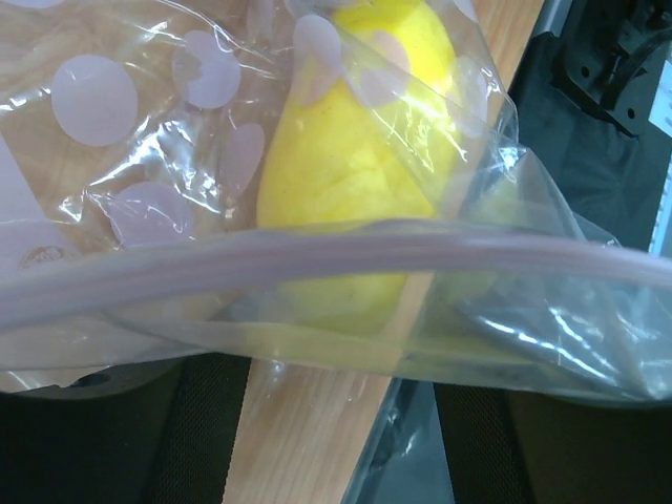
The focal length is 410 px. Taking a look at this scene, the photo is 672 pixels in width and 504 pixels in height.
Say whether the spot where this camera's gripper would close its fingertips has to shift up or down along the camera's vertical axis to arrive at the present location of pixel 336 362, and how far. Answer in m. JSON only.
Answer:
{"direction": "down", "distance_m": 0.022}

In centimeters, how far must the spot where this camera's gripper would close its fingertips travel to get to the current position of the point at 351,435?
5.7

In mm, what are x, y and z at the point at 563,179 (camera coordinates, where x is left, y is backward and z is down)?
(-117, -217, -41)

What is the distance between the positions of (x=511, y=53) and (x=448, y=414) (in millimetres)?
188

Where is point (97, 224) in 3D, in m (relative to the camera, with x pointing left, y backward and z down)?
(0.080, -0.133, -0.010)

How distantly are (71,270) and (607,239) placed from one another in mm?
252

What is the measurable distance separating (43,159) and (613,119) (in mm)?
268

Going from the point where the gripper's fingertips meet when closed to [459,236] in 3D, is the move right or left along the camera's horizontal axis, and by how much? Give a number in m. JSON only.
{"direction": "right", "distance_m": 0.040}

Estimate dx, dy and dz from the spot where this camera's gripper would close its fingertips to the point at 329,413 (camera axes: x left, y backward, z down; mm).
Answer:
(4, -15, 43)

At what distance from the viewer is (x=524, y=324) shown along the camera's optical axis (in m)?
0.159

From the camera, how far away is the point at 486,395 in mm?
88

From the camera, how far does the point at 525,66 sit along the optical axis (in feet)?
0.712

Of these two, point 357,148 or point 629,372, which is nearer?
point 357,148

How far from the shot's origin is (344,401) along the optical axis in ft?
0.548

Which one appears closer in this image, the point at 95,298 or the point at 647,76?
the point at 95,298

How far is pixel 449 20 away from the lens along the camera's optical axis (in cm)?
19.5

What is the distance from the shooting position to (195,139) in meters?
0.144

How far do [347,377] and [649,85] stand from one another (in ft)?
0.809

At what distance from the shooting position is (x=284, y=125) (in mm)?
124

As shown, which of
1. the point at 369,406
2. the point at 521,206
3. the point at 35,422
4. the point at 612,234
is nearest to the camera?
the point at 35,422

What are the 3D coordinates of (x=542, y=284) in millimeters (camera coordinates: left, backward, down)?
(-80, -164, 12)

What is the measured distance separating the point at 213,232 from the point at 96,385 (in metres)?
0.078

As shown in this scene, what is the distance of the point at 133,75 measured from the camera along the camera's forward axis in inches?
5.51

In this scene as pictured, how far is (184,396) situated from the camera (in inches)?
3.29

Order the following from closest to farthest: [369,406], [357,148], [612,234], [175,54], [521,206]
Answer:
1. [357,148]
2. [175,54]
3. [369,406]
4. [521,206]
5. [612,234]

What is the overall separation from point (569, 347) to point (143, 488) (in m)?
0.164
